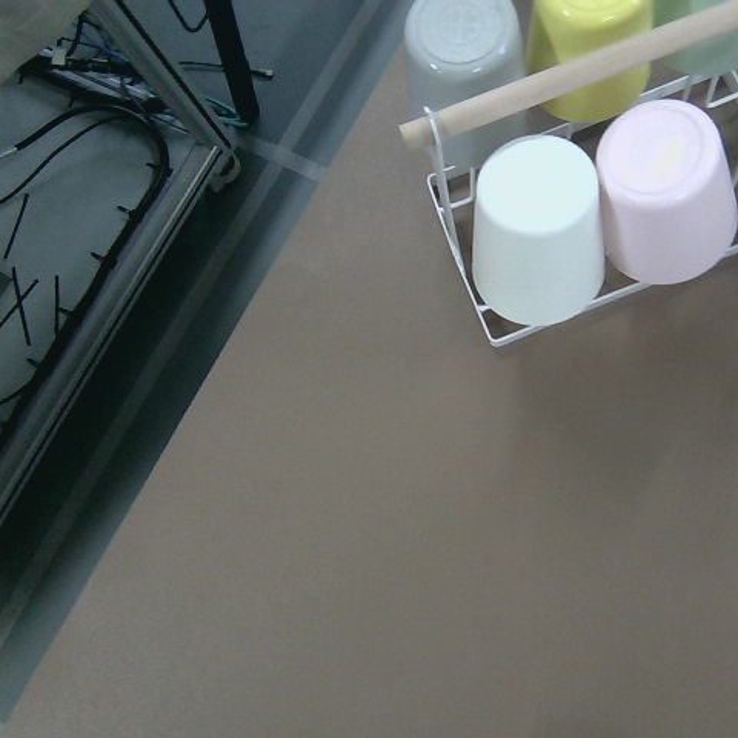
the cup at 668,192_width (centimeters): 6.4
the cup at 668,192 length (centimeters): 9.1
